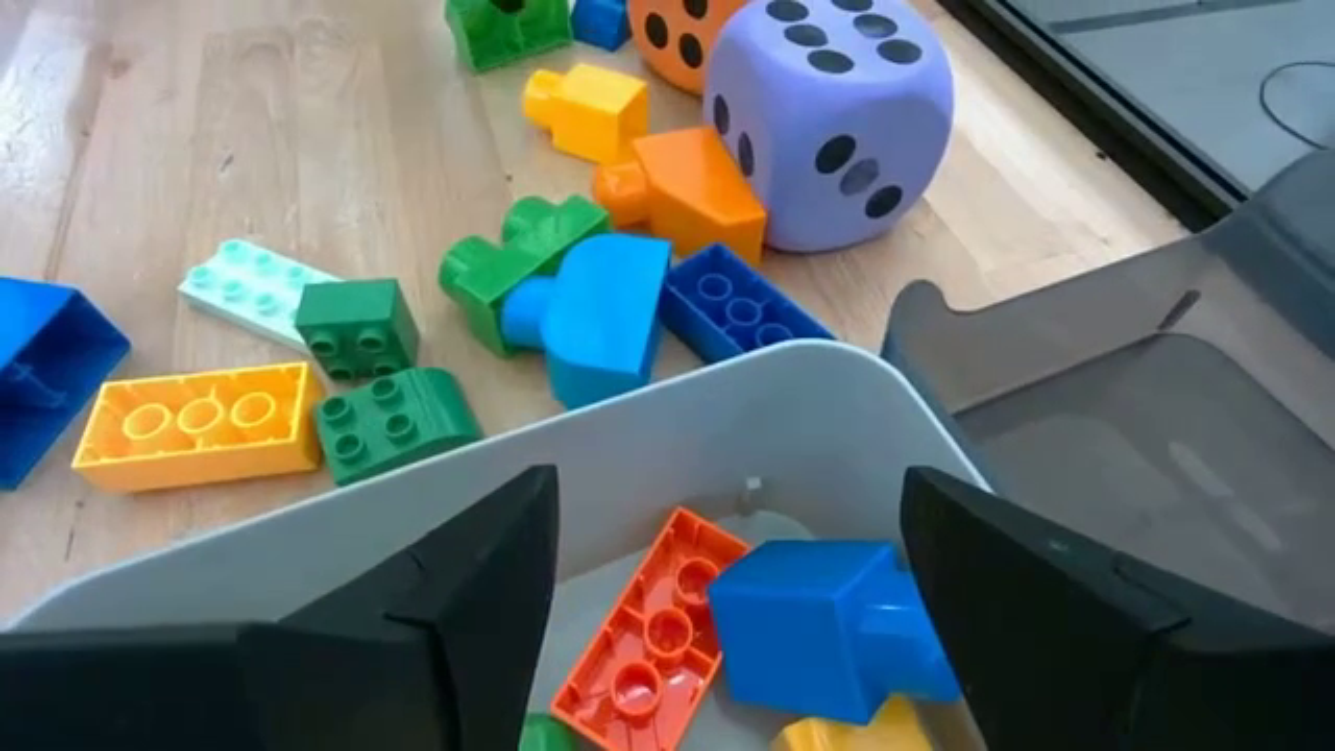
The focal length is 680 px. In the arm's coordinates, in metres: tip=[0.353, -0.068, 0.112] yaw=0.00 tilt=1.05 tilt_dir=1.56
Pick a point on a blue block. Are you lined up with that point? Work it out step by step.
Blue block: at (63, 345)
Going straight down, the gripper lands at: (708, 653)
Gap right in the image ≈ -0.222 m
Gap up in the image ≈ 0.102 m
Image right, in the arm's axes = (cos(yaw), sin(yaw)) = (cos(0.00), sin(0.00)) = (1.000, 0.000)
Image up, in the arm's axes = (-sin(yaw), cos(yaw)) = (0.000, 1.000)
Move = gap right × image right + gap up × image up = -0.222 × (1.000, 0.000) + 0.102 × (0.000, 1.000) = (-0.222, 0.102) m
New position = tip + move = (0.353, -0.068) + (-0.222, 0.102) = (0.131, 0.034) m
Distance to move = √((-0.222)² + 0.102²) = 0.244 m
Lined up (within 0.02 m)? 0.244 ≥ 0.02, so no
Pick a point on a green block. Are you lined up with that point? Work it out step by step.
Green block: at (401, 418)
Going straight down, the gripper lands at: (708, 653)
Gap right in the image ≈ -0.097 m
Gap up in the image ≈ 0.073 m
Image right, in the arm's axes = (cos(yaw), sin(yaw)) = (cos(0.00), sin(0.00)) = (1.000, 0.000)
Image up, in the arm's axes = (-sin(yaw), cos(yaw)) = (0.000, 1.000)
Move = gap right × image right + gap up × image up = -0.097 × (1.000, 0.000) + 0.073 × (0.000, 1.000) = (-0.097, 0.073) m
New position = tip + move = (0.353, -0.068) + (-0.097, 0.073) = (0.256, 0.005) m
Distance to move = √((-0.097)² + 0.073²) = 0.121 m
Lined up (within 0.02 m)? 0.121 ≥ 0.02, so no
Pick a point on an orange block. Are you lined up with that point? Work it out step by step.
Orange block: at (674, 195)
Going straight down, the gripper lands at: (708, 653)
Gap right in the image ≈ -0.008 m
Gap up in the image ≈ 0.175 m
Image right, in the arm's axes = (cos(yaw), sin(yaw)) = (cos(0.00), sin(0.00)) = (1.000, 0.000)
Image up, in the arm's axes = (-sin(yaw), cos(yaw)) = (0.000, 1.000)
Move = gap right × image right + gap up × image up = -0.008 × (1.000, 0.000) + 0.175 × (0.000, 1.000) = (-0.008, 0.175) m
New position = tip + move = (0.353, -0.068) + (-0.008, 0.175) = (0.345, 0.107) m
Distance to move = √((-0.008)² + 0.175²) = 0.175 m
Lined up (within 0.02 m)? 0.175 ≥ 0.02, so no
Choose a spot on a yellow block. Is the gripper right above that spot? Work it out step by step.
Yellow block: at (215, 426)
Going straight down, the gripper lands at: (708, 653)
Gap right in the image ≈ -0.154 m
Gap up in the image ≈ 0.067 m
Image right, in the arm's axes = (cos(yaw), sin(yaw)) = (cos(0.00), sin(0.00)) = (1.000, 0.000)
Image up, in the arm's axes = (-sin(yaw), cos(yaw)) = (0.000, 1.000)
Move = gap right × image right + gap up × image up = -0.154 × (1.000, 0.000) + 0.067 × (0.000, 1.000) = (-0.154, 0.067) m
New position = tip + move = (0.353, -0.068) + (-0.154, 0.067) = (0.199, -0.001) m
Distance to move = √((-0.154)² + 0.067²) = 0.168 m
Lined up (within 0.02 m)? 0.168 ≥ 0.02, so no
